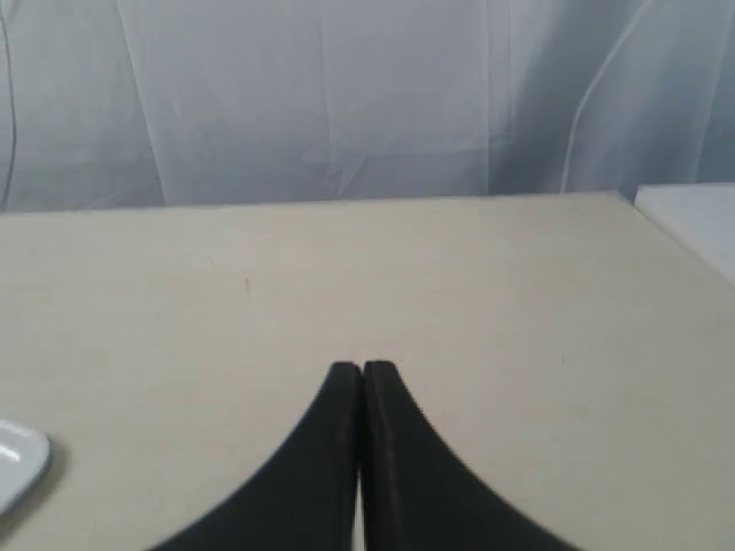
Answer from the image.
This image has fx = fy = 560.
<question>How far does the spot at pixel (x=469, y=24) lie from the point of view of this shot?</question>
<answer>Approximately 27.5in</answer>
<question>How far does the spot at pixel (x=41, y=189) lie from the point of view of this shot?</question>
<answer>Approximately 32.3in</answer>
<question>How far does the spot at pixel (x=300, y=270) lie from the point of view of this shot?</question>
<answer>Approximately 22.2in</answer>
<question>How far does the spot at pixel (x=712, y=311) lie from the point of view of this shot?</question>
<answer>Approximately 19.3in</answer>
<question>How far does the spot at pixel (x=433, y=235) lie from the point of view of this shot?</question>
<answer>Approximately 24.6in</answer>
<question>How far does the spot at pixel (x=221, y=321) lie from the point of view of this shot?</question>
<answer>Approximately 19.3in</answer>
